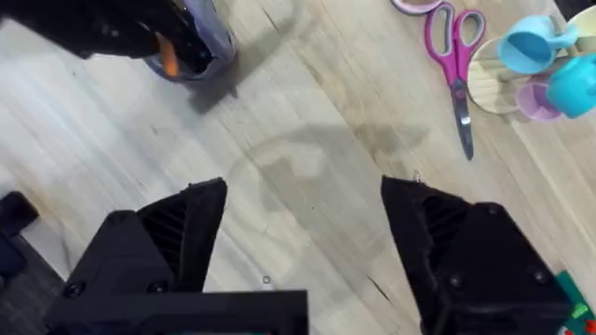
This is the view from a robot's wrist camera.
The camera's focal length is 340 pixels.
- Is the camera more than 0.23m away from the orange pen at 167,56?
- Yes.
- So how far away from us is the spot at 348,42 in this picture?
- Roughly 0.447m from the viewpoint.
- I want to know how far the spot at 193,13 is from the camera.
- Close to 0.341m.
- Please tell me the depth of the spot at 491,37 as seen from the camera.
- 0.450m or so.
